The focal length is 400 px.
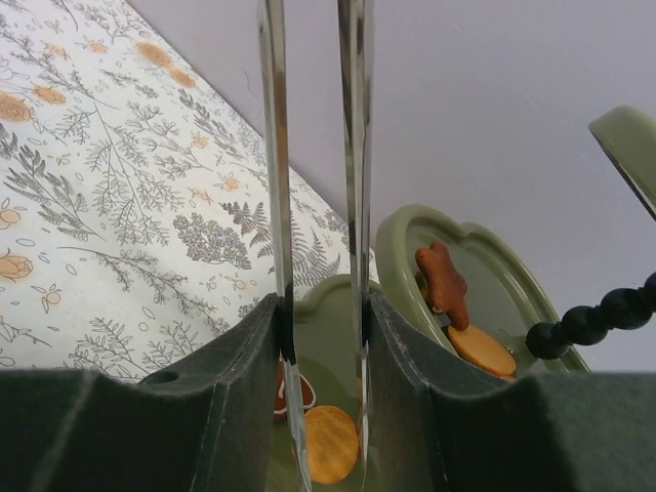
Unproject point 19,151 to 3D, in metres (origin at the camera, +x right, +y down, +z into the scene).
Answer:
(-0.222, -0.071, 0.286)

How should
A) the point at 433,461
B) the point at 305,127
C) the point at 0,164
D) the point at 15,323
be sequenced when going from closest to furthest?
the point at 433,461 → the point at 15,323 → the point at 0,164 → the point at 305,127

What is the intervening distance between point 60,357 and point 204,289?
0.356 feet

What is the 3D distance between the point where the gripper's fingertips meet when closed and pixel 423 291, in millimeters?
84

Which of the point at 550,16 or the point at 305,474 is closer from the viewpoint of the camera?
the point at 305,474

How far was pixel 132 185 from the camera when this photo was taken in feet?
1.09

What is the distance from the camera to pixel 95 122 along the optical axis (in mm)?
346

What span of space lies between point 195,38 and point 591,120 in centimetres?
43.7

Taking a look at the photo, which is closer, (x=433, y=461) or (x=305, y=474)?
(x=433, y=461)

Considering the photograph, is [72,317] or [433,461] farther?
[72,317]

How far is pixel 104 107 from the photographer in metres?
0.36

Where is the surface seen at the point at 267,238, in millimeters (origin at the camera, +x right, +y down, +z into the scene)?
(-60, -12, 396)

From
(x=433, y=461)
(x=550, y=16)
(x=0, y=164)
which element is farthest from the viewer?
(x=550, y=16)

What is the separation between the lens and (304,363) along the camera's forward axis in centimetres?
32.7

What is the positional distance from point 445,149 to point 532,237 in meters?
0.13

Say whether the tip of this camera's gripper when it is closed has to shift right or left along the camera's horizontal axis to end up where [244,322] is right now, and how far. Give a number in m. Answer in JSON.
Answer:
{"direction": "left", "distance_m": 0.022}

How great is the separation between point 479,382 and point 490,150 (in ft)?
1.26

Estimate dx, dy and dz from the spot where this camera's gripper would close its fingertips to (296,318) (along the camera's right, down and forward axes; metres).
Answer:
(-0.026, 0.038, 0.194)

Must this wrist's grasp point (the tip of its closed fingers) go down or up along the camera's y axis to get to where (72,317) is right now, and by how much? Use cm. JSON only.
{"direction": "down", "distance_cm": 2.2}

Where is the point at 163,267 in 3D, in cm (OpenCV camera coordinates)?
(-12.5, 1.3, 30.5)

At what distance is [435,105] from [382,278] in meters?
0.26

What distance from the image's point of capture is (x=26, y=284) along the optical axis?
23.9 cm

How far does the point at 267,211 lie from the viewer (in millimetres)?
419

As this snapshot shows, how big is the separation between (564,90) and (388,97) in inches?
6.36

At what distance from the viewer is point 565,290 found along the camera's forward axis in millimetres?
442

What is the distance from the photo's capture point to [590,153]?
1.221ft

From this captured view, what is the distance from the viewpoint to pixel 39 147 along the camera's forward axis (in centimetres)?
29.8
